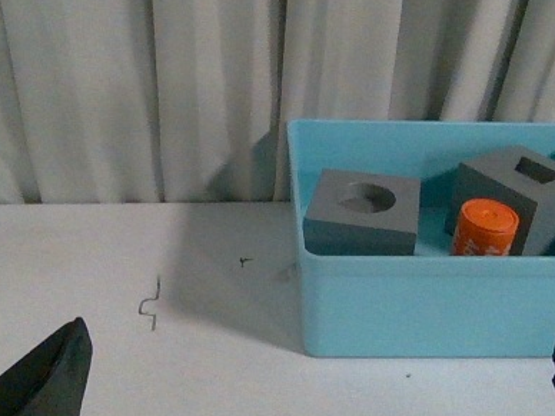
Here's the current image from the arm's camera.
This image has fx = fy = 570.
Q1. What's the camera's distance to pixel x=532, y=40? Tell me briefly.
A1. Roughly 21.9 inches.

Q2. Find the depth of pixel x=398, y=336. Tell me briefly.
A2. About 16.9 inches from the camera.

Q3. I'd like to know how much farther pixel x=140, y=203 is than pixel x=29, y=30 from where the camera is. Tell me briefly.
A3. Roughly 4.8 inches.

Q4. Distance between pixel x=532, y=40 and pixel x=398, y=336 please
Tell me briefly.
A4. Somewhere around 12.9 inches.

Q5. How far are pixel x=419, y=9 and pixel x=429, y=392 from each other? Tell me briefly.
A5. Roughly 13.7 inches in a straight line.

Q6. depth check: pixel x=429, y=392 vs pixel x=113, y=263, which is farther
Tell me briefly.
A6. Pixel x=113, y=263, I'd say.

Q7. Let me check the distance from pixel x=140, y=203 to pixel x=113, y=263. Tell me briefly.
A7. roughly 4.4 inches

